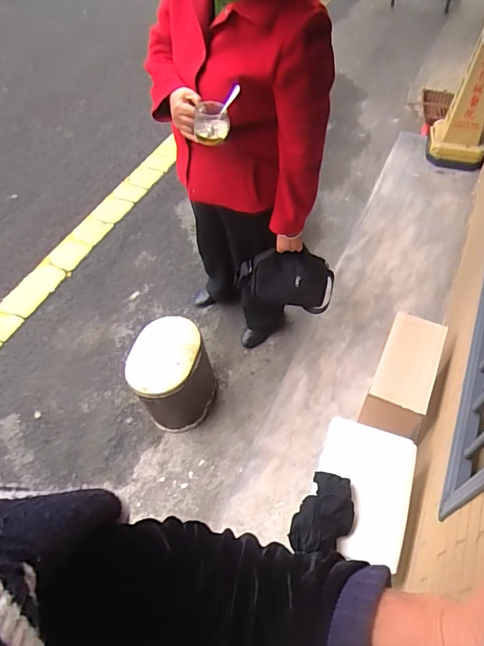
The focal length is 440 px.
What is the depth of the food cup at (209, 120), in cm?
102.9
